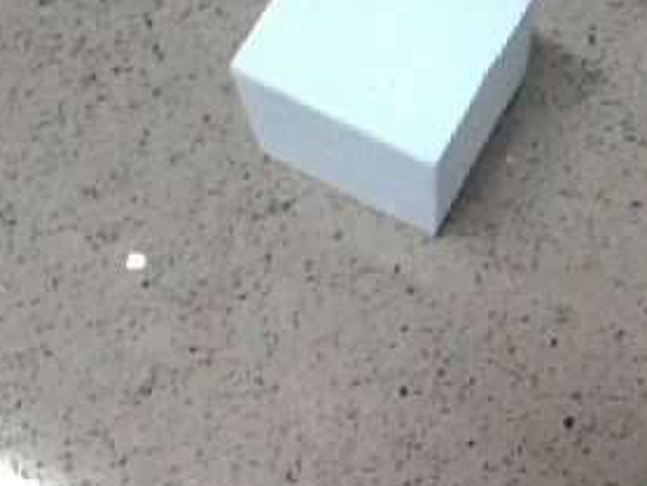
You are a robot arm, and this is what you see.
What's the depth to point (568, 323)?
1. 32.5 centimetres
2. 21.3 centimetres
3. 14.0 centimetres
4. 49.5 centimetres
1. 32.5 centimetres
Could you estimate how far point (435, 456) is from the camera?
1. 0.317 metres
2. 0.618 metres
1. 0.317 metres
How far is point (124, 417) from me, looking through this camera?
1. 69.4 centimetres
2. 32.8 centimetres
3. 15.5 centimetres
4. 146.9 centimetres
2. 32.8 centimetres
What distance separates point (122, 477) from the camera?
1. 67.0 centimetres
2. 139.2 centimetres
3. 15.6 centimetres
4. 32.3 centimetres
4. 32.3 centimetres
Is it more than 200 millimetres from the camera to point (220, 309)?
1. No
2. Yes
2. Yes
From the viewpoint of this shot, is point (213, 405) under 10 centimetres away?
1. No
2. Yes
1. No
